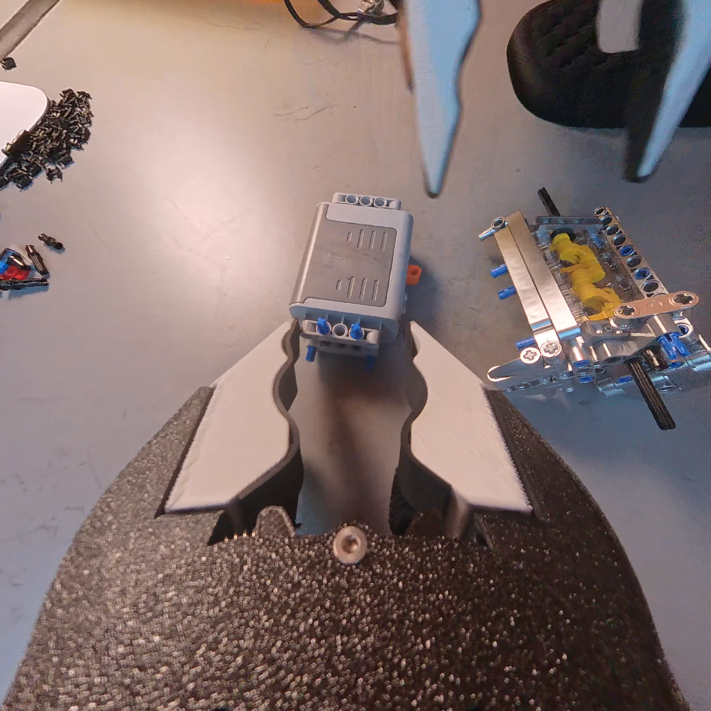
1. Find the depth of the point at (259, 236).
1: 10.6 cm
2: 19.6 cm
2
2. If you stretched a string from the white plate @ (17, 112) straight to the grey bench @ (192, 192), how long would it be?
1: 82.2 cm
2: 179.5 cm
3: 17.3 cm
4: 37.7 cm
3
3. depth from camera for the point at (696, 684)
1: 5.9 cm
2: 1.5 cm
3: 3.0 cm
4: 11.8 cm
4
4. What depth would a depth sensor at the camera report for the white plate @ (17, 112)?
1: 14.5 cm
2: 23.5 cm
2
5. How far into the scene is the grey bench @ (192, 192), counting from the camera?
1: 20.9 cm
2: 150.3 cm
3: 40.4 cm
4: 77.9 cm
1
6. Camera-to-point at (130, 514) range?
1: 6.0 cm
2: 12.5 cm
1
